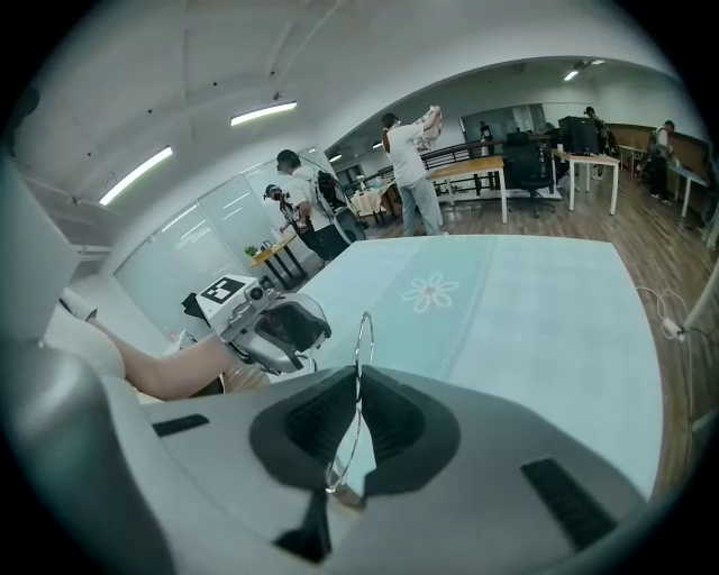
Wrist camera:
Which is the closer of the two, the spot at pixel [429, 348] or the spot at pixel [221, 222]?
Of the spot at pixel [221, 222] and the spot at pixel [429, 348], the one nearer the lens is the spot at pixel [429, 348].
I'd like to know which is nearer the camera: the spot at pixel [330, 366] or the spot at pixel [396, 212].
Of the spot at pixel [330, 366] and the spot at pixel [396, 212], the shallower in depth is the spot at pixel [330, 366].
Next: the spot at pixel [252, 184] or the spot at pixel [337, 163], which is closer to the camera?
Between the spot at pixel [337, 163] and the spot at pixel [252, 184], the nearer to the camera turns out to be the spot at pixel [252, 184].
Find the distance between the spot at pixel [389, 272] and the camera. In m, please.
From where the picture was taken, the spot at pixel [389, 272] is about 0.59 m away.
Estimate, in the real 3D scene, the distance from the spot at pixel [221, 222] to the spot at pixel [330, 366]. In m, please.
Measured in 3D, the distance from the spot at pixel [221, 222] to the spot at pixel [330, 366] is 3.52 m.
